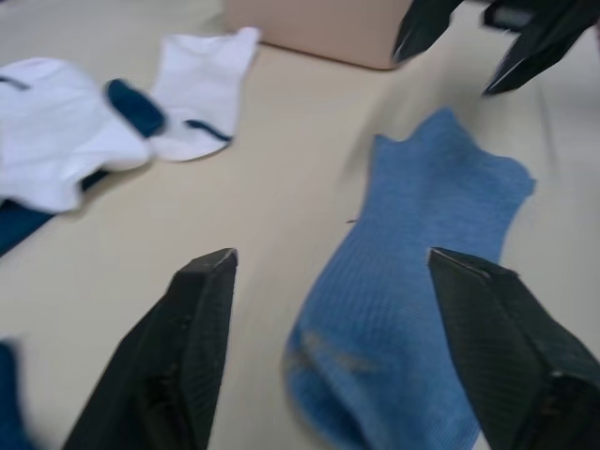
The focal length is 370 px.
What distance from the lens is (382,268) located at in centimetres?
18.6

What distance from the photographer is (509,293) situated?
0.068m

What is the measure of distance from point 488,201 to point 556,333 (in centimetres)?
18.0

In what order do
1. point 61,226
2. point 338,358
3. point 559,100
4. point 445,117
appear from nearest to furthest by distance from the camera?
point 338,358, point 61,226, point 445,117, point 559,100

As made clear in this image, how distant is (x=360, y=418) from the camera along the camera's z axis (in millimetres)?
137

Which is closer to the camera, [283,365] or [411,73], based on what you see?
[283,365]

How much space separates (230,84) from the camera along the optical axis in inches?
13.18

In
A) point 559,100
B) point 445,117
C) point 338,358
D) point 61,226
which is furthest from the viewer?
point 559,100

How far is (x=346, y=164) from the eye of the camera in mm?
258

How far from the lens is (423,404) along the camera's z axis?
0.140m

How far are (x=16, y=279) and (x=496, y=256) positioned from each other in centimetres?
24.8

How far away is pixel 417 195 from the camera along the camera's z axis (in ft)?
0.740

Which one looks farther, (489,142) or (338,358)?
(489,142)

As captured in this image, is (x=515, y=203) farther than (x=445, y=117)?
No

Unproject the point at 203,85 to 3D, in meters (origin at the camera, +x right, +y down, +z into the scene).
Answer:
(-0.086, -0.124, 0.330)

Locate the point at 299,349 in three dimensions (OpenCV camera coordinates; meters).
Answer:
(0.000, 0.052, 0.156)

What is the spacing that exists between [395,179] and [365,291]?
0.091 meters

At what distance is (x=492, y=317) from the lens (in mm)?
67

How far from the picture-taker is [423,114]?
0.309m

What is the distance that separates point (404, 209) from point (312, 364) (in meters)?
0.109

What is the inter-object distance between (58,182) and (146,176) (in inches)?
1.95

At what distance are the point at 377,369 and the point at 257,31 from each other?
0.347 meters

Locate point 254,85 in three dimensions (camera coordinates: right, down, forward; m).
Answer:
(-0.041, -0.127, 0.340)
